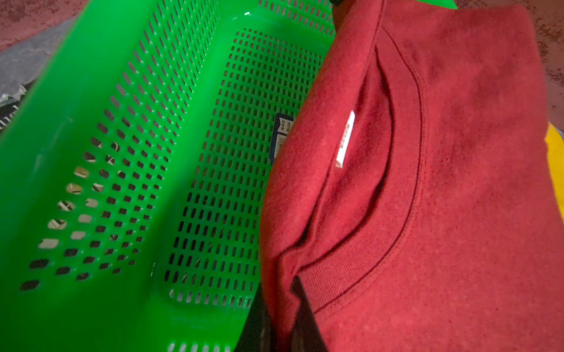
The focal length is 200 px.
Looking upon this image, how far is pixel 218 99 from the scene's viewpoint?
227 millimetres

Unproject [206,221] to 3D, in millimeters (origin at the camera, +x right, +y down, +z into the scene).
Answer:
(-71, 43, 189)

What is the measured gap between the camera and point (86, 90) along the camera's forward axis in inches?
3.66

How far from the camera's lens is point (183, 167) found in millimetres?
196

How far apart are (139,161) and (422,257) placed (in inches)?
7.49

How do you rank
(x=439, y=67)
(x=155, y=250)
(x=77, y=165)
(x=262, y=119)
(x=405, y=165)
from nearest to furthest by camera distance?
(x=77, y=165) < (x=405, y=165) < (x=439, y=67) < (x=155, y=250) < (x=262, y=119)

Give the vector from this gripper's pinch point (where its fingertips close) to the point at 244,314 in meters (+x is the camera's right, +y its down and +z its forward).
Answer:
(-0.031, 0.065, 0.078)

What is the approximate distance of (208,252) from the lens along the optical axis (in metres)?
0.185

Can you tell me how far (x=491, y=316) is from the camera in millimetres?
106

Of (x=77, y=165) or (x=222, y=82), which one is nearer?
(x=77, y=165)

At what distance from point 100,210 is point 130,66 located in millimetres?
81

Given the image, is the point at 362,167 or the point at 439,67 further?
the point at 439,67

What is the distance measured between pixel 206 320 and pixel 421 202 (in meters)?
0.185

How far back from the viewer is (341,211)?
0.108 metres

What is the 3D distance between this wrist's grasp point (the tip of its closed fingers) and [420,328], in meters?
0.076

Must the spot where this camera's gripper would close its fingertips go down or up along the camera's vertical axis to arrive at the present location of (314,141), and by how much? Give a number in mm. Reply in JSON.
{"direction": "up", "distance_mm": 64}

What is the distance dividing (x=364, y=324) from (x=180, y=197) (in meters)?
0.174

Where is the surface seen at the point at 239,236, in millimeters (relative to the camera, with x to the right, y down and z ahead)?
(-39, 56, 190)

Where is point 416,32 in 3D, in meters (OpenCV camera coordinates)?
(0.100, -0.097, 0.144)

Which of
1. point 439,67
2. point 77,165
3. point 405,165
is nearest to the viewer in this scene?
point 77,165

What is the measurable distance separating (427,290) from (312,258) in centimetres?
6.3

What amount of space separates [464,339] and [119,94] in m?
0.227

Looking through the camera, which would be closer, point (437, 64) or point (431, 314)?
point (431, 314)

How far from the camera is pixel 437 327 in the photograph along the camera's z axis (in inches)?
4.03

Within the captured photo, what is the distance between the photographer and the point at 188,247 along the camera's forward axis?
18.1 cm

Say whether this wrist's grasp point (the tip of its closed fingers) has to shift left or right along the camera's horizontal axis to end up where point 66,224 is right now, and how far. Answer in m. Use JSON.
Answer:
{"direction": "left", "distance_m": 0.100}

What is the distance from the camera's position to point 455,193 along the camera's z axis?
116 mm
